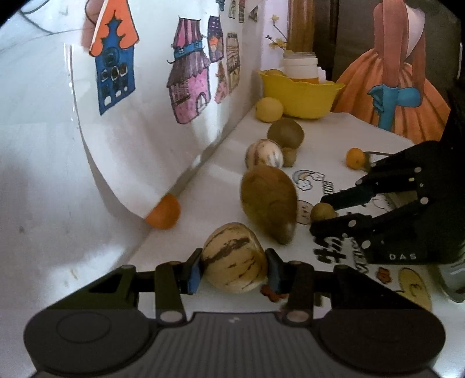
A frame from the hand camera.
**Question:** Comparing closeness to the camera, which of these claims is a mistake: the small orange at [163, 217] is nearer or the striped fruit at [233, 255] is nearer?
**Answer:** The small orange is nearer.

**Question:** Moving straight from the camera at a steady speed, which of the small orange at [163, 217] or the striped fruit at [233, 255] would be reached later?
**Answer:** The small orange.

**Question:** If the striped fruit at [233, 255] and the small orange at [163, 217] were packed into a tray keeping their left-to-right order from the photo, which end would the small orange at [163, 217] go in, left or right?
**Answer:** Left.

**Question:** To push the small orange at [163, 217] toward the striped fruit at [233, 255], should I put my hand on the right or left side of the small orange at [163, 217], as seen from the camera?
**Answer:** Left.

